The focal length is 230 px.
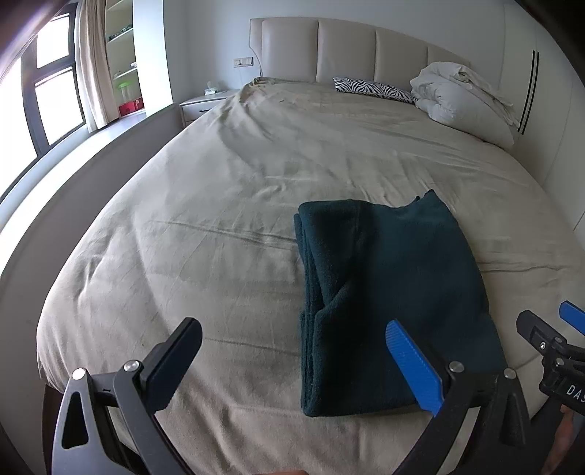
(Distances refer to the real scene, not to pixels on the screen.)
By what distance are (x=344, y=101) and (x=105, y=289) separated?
129.9 centimetres

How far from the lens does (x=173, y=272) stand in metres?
0.264

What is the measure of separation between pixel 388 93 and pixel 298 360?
5.674 ft

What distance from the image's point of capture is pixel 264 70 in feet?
4.745

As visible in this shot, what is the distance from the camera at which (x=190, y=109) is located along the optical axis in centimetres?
156.5

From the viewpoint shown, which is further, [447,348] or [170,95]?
[170,95]

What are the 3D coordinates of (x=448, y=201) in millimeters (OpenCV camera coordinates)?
(337, -113, 394)

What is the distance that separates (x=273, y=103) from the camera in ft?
2.724

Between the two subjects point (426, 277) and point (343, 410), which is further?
point (426, 277)

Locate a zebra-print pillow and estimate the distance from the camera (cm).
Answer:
(372, 87), 120.3 cm

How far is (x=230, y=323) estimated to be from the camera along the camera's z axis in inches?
8.91

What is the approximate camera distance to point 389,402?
157 mm

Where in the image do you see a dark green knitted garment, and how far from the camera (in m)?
[387,292], 0.232 m

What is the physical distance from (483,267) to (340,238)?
26.8 centimetres

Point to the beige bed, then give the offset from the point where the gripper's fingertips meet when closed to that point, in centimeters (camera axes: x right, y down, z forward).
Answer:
(219, 225), offset (-10.8, -7.6, 19.0)

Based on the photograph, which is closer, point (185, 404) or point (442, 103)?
point (185, 404)

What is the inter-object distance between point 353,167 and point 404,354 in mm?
438

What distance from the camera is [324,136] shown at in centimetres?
57.3

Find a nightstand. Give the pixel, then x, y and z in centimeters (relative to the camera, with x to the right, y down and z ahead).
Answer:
(204, 102), at (-75.9, -130.5, 152.1)

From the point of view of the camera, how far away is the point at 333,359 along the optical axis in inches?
7.17

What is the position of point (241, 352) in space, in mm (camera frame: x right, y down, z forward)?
(-51, 99, 206)
